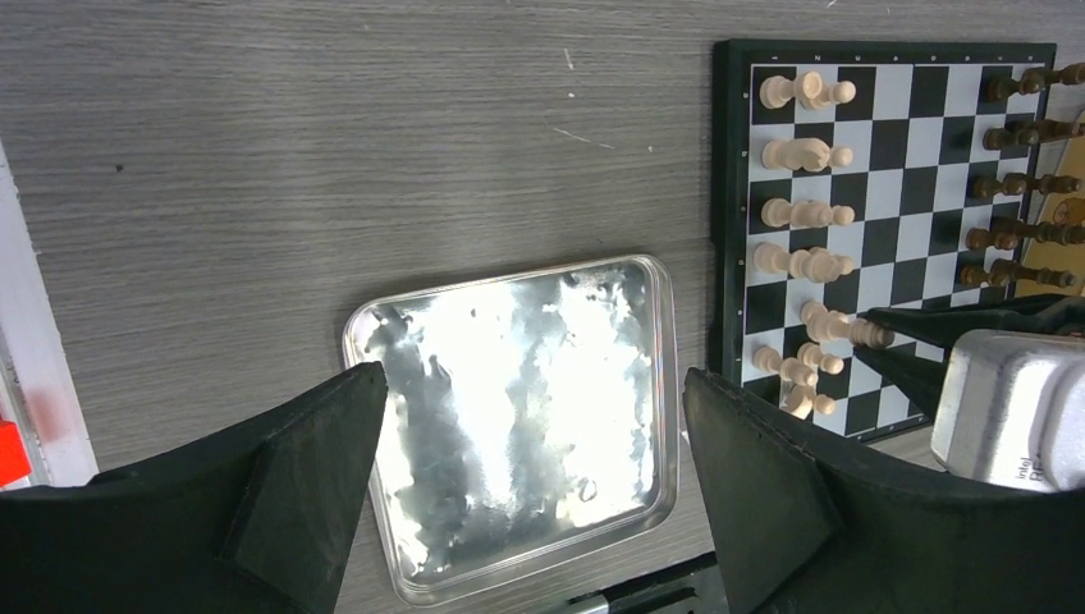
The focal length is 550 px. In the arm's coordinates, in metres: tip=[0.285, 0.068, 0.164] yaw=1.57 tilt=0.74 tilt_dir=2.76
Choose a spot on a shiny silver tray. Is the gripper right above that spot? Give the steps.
Shiny silver tray: pixel (525, 467)
Going straight down, the gripper lands at: (440, 291)
Gap right in the picture ≈ 0.048 m
Gap up in the picture ≈ -0.110 m
Picture right, in the arm's axes = (cos(yaw), sin(yaw)) = (cos(1.57), sin(1.57)) = (0.001, 1.000)
Picture up, in the arm's axes = (-sin(yaw), cos(yaw)) = (-1.000, 0.001)
Move = gap right * picture right + gap up * picture up = 0.048 * (0.001, 1.000) + (-0.110) * (-1.000, 0.001) = (0.110, 0.048) m
Goal = tip + move = (0.285, 0.068) + (0.110, 0.048) = (0.395, 0.116) m
Length of the move = sqrt(0.110^2 + 0.048^2) = 0.120 m
Lined up (within 0.02 m)? 0.120 >= 0.02, so no
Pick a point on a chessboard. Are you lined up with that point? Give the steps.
Chessboard: pixel (916, 118)
Going straight down, the gripper lands at: (440, 291)
Gap right in the picture ≈ 0.312 m
Gap up in the picture ≈ 0.101 m
Picture right, in the arm's axes = (cos(yaw), sin(yaw)) = (cos(1.57), sin(1.57)) = (0.001, 1.000)
Picture up, in the arm's axes = (-sin(yaw), cos(yaw)) = (-1.000, 0.001)
Move = gap right * picture right + gap up * picture up = 0.312 * (0.001, 1.000) + 0.101 * (-1.000, 0.001) = (-0.101, 0.312) m
Goal = tip + move = (0.285, 0.068) + (-0.101, 0.312) = (0.184, 0.380) m
Length of the move = sqrt((-0.101)^2 + 0.312^2) = 0.328 m
Lined up (within 0.02 m)? 0.328 >= 0.02, so no
